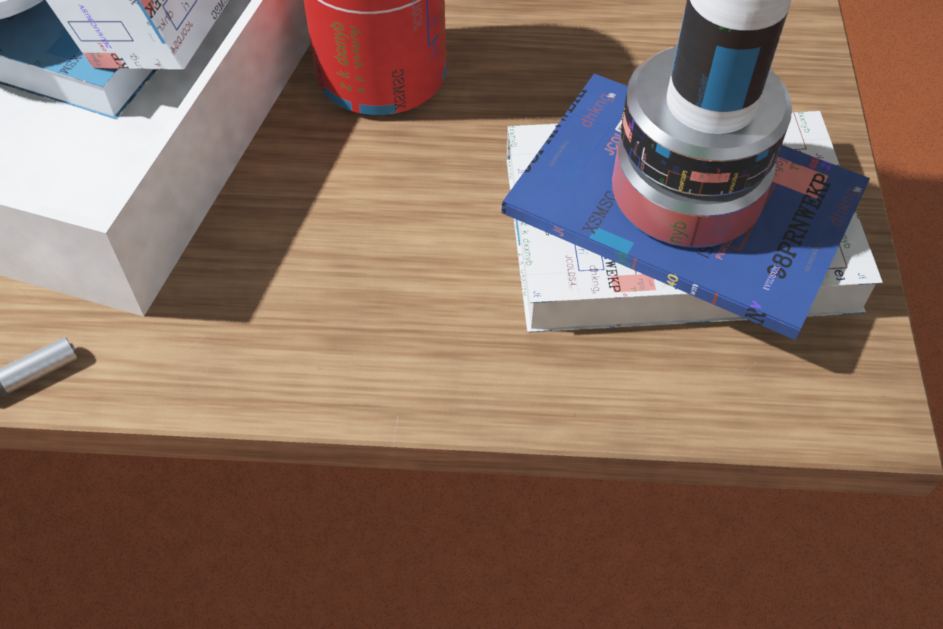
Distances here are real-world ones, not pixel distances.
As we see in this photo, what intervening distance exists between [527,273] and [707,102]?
13.3cm

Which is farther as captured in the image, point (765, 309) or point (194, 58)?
point (194, 58)

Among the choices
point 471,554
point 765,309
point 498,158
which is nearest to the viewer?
point 765,309

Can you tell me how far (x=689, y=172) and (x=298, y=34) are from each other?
0.305m

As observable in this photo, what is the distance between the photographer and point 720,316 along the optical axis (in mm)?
583

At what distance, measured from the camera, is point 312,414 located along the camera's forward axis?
55.0 centimetres

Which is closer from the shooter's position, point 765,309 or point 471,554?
point 765,309

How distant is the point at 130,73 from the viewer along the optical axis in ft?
2.202

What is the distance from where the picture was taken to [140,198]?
548 millimetres

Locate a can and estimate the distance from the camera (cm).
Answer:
(694,149), 51.3 cm

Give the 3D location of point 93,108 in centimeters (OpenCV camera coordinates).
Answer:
(-24.5, -13.4, 67.1)

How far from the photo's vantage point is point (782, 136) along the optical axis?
0.521m

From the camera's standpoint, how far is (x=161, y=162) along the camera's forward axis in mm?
560

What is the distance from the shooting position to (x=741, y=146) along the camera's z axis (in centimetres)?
51.2

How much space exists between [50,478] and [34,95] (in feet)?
2.159

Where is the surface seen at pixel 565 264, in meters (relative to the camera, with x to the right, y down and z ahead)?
(0.052, -0.028, 0.570)

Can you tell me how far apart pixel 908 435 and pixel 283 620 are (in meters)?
0.764

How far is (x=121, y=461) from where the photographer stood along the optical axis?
1222 millimetres
